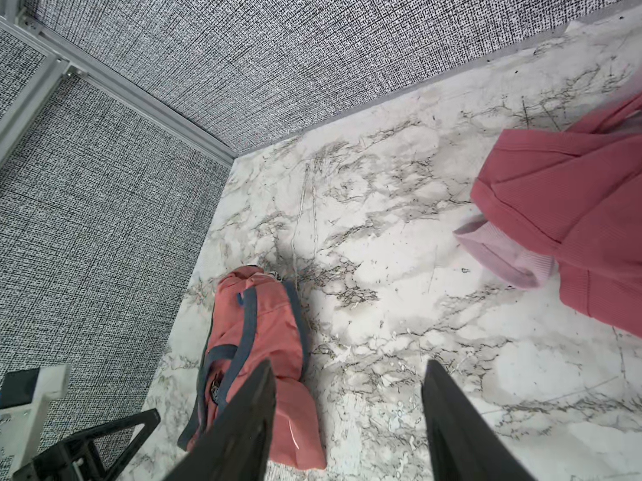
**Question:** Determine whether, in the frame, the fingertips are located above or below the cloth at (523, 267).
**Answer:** Below

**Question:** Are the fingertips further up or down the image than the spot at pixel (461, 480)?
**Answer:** Up

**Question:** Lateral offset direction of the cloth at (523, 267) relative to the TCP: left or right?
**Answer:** Right

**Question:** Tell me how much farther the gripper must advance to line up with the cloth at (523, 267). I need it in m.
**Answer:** Roughly 0.150 metres

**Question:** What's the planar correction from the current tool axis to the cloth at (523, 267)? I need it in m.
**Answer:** 0.158 metres to the right / 0.073 metres down

